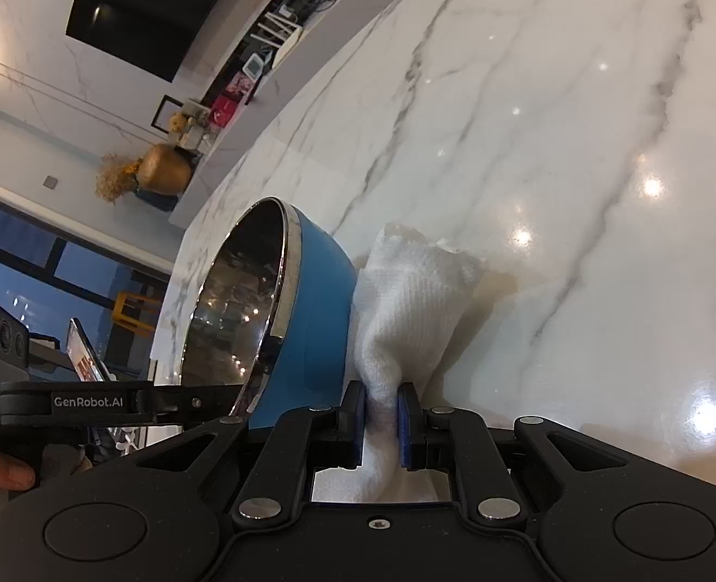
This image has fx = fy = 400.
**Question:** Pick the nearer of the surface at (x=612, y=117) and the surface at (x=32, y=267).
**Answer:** surface at (x=612, y=117)

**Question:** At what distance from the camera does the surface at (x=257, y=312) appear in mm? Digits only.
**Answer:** 219

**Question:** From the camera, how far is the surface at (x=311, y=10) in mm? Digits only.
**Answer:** 1360

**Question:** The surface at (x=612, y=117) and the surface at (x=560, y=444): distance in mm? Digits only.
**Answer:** 132

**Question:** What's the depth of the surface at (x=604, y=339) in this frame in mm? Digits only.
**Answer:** 112

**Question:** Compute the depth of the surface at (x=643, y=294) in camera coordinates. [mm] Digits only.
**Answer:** 105

